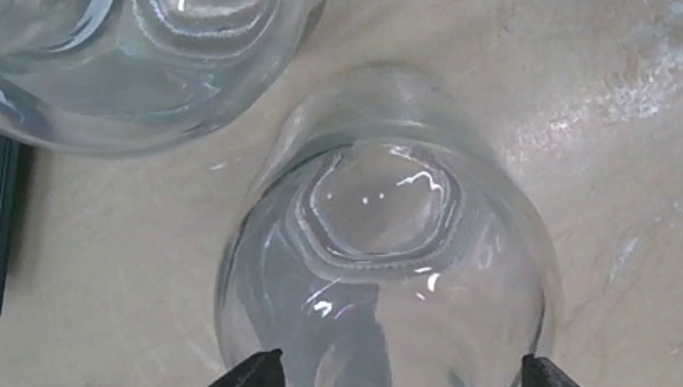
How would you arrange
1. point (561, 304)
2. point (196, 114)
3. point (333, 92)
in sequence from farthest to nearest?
point (561, 304) → point (333, 92) → point (196, 114)

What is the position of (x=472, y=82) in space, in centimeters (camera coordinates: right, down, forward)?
(5.6, -4.6, 30.2)

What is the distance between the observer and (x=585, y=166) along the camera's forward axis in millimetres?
310

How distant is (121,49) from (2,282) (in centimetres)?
20.4

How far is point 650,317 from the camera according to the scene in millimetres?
330

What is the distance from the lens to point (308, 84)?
0.305m

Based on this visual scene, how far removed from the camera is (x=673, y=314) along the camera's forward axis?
0.329 m

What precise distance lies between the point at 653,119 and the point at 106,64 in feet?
0.782

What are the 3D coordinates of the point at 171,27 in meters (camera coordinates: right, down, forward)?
(-0.033, -0.032, 0.150)

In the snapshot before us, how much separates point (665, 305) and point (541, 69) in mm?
131

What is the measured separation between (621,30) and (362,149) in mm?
174

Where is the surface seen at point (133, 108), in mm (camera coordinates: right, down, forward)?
(-43, -18, 162)

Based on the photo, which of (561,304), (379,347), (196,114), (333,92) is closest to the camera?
(379,347)

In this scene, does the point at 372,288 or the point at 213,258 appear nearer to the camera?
the point at 372,288

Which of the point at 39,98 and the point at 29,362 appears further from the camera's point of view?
the point at 29,362

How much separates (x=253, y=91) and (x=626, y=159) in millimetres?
193

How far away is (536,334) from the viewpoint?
175 millimetres

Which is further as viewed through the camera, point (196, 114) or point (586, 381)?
point (586, 381)

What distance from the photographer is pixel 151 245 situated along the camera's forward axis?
329 mm

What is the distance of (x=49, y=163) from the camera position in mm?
321

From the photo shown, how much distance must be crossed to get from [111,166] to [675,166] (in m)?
0.245

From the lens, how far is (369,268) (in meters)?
0.164

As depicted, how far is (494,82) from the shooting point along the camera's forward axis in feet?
0.989
